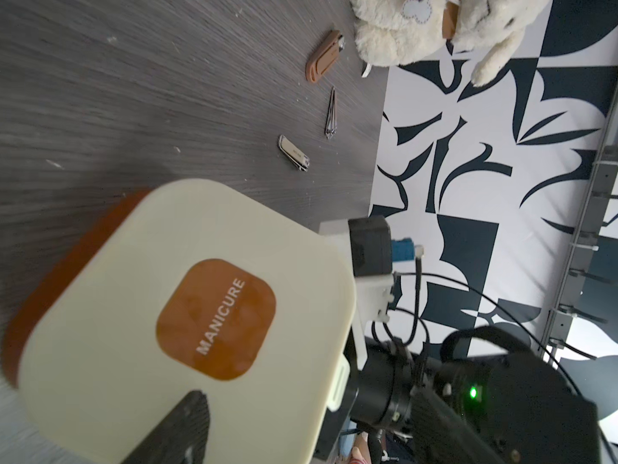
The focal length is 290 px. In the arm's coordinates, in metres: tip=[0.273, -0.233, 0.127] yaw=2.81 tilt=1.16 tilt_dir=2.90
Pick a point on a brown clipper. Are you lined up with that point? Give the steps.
Brown clipper: pixel (323, 62)
Spot straight below the gripper: (89, 322)
Gap right in the image ≈ 0.266 m
Gap up in the image ≈ 0.136 m
Image right, in the arm's axes = (cos(yaw), sin(yaw)) = (cos(2.81), sin(2.81)) = (-0.946, 0.326)
Image up, in the arm's axes = (-sin(yaw), cos(yaw)) = (-0.326, -0.946)
Move = gap right × image right + gap up × image up = 0.266 × (-0.946, 0.326) + 0.136 × (-0.326, -0.946) = (-0.296, -0.042) m
New position = tip + move = (0.273, -0.233) + (-0.296, -0.042) = (-0.023, -0.275) m
Length of the move = √((-0.296)² + (-0.042)²) = 0.299 m
Lined up (within 0.02 m)? 0.299 ≥ 0.02, so no
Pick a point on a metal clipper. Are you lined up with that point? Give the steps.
Metal clipper: pixel (293, 152)
Spot straight below the gripper: (89, 322)
Gap right in the image ≈ 0.204 m
Gap up in the image ≈ 0.056 m
Image right, in the arm's axes = (cos(yaw), sin(yaw)) = (cos(2.81), sin(2.81)) = (-0.946, 0.326)
Image up, in the arm's axes = (-sin(yaw), cos(yaw)) = (-0.326, -0.946)
Move = gap right × image right + gap up × image up = 0.204 × (-0.946, 0.326) + 0.056 × (-0.326, -0.946) = (-0.211, 0.014) m
New position = tip + move = (0.273, -0.233) + (-0.211, 0.014) = (0.062, -0.219) m
Length of the move = √((-0.211)² + 0.014²) = 0.211 m
Lined up (within 0.02 m)? 0.211 ≥ 0.02, so no
